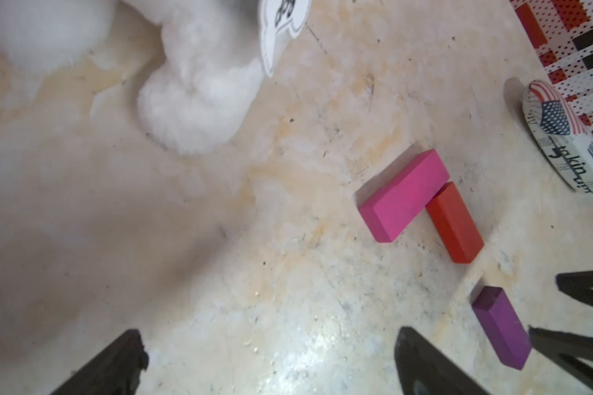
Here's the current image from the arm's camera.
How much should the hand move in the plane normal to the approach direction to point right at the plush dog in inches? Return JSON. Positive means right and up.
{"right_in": -3.8, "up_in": 4.1}

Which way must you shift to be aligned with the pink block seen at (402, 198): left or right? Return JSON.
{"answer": "right"}

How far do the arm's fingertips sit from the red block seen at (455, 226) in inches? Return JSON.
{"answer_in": 7.9}

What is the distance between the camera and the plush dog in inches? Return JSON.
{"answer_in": 4.5}

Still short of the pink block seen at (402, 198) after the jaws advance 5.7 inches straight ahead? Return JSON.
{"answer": false}

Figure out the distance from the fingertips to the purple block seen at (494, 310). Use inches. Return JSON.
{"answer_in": 9.3}

